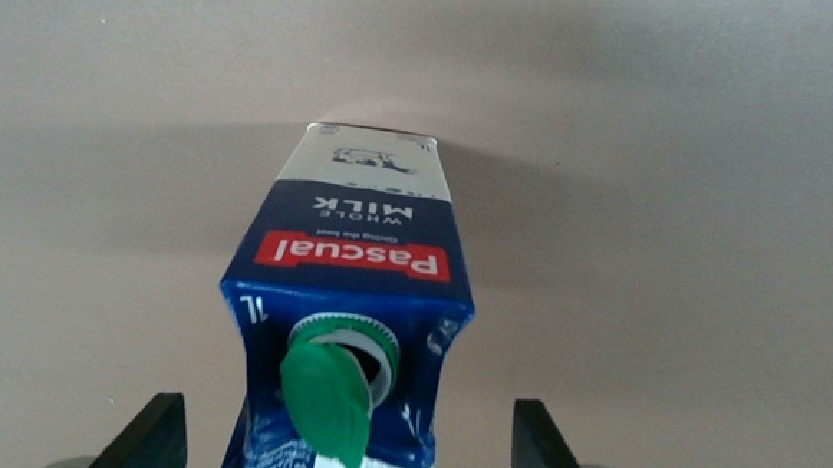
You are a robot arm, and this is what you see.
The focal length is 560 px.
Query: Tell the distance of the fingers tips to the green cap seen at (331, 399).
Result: Distance is 3.2 cm.
